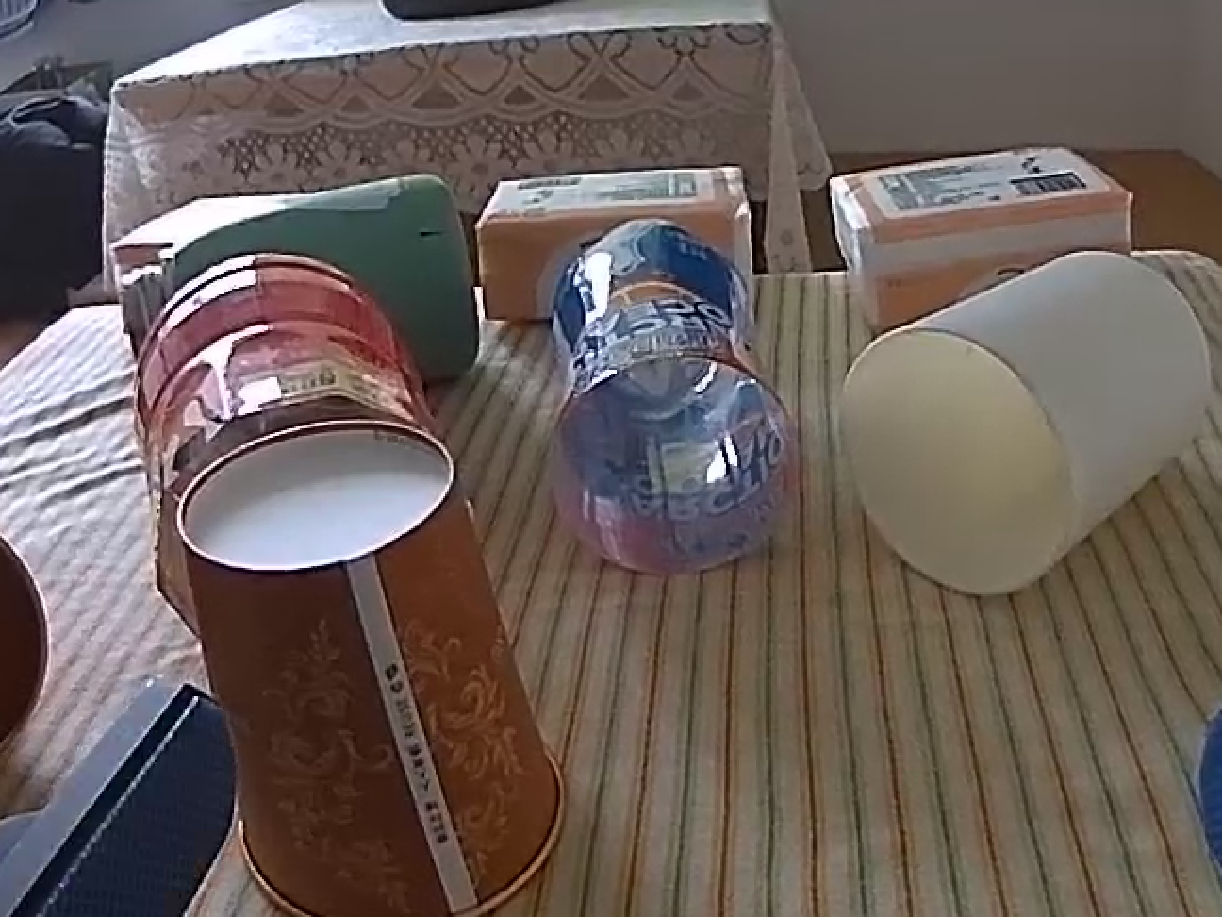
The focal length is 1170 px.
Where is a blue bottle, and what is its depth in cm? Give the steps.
Pixel: (672, 419)
Edges: (564, 398), (777, 398)
Size in pixels = 777 − 564 = 213 px
Physical size ≈ 5.5 cm
Distance from the camera = focal length × physical size / size in pixels = 1170 × 5.5 / 213 = 30.2 cm
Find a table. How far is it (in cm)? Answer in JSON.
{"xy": [898, 863], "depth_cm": 22.0}
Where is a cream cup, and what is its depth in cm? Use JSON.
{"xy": [1021, 419], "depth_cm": 27.2}
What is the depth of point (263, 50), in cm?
119.4
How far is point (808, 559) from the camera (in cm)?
32.1
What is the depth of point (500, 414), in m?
0.409
